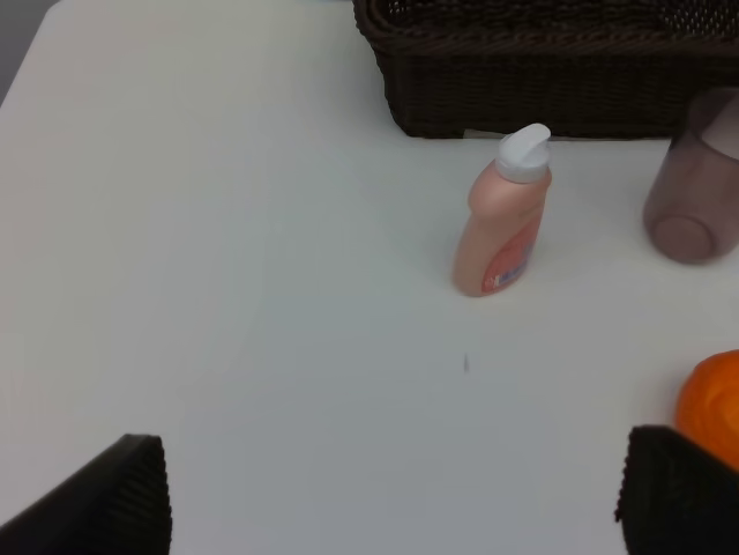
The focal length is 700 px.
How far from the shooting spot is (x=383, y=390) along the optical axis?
419 mm

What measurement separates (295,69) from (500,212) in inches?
11.55

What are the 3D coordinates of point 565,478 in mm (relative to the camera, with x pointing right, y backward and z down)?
(108, -387, 112)

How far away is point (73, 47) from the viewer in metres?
0.635

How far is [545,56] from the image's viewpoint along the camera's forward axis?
18.33 inches

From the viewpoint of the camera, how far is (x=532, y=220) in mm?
422

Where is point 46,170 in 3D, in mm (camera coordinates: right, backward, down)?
(-241, -534, -76)

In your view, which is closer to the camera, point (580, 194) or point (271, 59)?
point (580, 194)

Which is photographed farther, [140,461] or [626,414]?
[626,414]

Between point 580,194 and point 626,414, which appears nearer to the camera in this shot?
point 626,414

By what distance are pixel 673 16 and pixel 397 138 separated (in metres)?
0.271

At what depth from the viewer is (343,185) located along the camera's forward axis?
53.1 centimetres

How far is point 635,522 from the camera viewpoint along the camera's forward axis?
11.1cm

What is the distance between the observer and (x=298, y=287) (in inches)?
18.43

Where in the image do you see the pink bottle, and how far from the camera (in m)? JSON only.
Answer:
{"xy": [502, 219], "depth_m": 0.409}

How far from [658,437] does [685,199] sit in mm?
376

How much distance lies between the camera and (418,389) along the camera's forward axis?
420 mm

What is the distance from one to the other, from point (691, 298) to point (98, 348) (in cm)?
38.0
